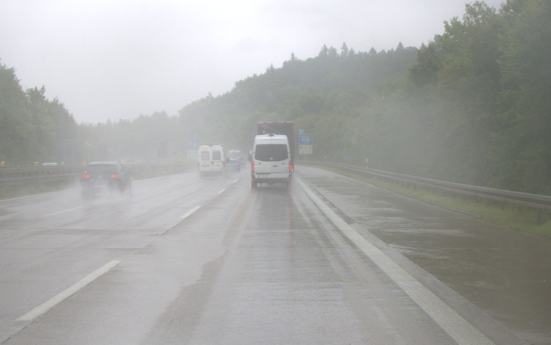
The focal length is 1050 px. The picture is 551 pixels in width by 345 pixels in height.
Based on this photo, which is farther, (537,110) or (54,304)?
(537,110)

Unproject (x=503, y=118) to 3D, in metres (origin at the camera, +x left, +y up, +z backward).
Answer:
(-10.07, 2.37, -46.32)

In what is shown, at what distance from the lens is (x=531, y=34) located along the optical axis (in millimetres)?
38019

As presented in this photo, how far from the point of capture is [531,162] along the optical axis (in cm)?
3716

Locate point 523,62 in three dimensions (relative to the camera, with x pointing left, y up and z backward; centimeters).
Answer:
(-942, 414, -3971)

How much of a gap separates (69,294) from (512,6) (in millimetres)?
41337

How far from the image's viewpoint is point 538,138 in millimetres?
41032

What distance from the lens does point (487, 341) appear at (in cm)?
873

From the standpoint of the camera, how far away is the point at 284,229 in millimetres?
49290

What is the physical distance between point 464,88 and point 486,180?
9700 millimetres

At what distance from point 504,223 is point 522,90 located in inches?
737

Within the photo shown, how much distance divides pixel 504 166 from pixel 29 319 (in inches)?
1587

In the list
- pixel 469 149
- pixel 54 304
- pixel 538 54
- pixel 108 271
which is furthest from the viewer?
pixel 469 149

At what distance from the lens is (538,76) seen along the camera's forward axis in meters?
39.8

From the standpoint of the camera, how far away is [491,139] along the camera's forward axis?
2050 inches

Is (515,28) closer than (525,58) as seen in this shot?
No

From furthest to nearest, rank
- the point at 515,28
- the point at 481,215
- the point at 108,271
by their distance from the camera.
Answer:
the point at 515,28 → the point at 481,215 → the point at 108,271

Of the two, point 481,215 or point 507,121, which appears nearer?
point 481,215

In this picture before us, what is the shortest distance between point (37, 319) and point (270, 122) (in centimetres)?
6326

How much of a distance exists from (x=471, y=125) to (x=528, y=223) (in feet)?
97.3

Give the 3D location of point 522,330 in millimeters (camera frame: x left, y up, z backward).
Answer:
(-2199, -1395, -9361)

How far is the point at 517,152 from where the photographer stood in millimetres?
43687

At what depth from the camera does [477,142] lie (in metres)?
53.2
